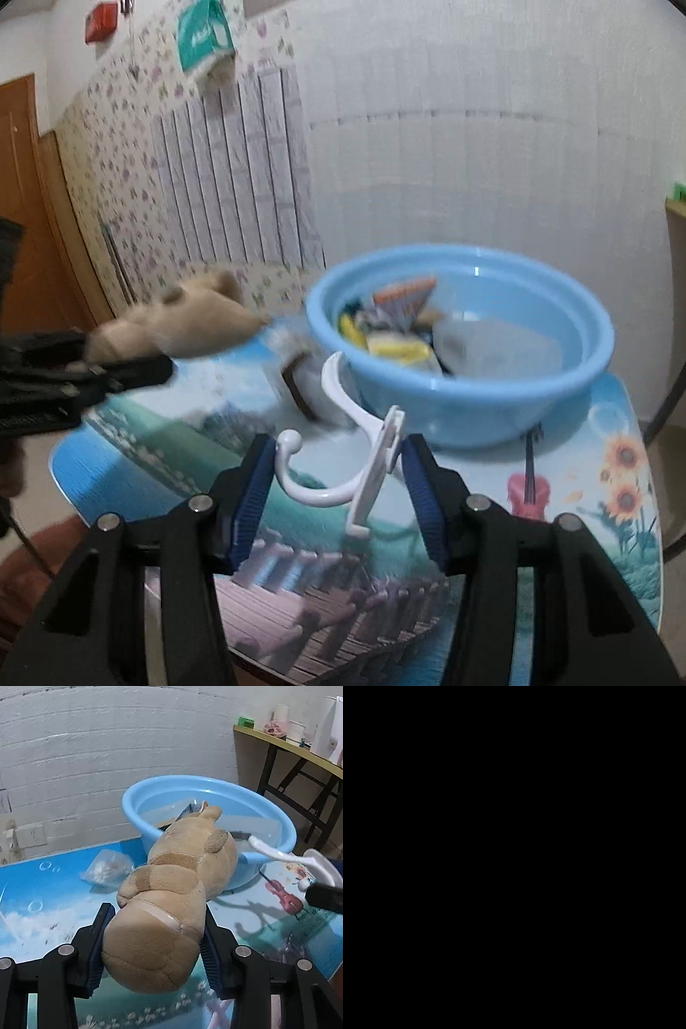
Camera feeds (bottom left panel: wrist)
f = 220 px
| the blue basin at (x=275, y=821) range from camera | 10.9 in |
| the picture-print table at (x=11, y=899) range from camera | 9.2 in |
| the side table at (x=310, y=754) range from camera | 20.4 in |
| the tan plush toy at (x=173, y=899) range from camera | 3.6 in |
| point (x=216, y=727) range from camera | 29.5 in |
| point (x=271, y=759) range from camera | 32.3 in |
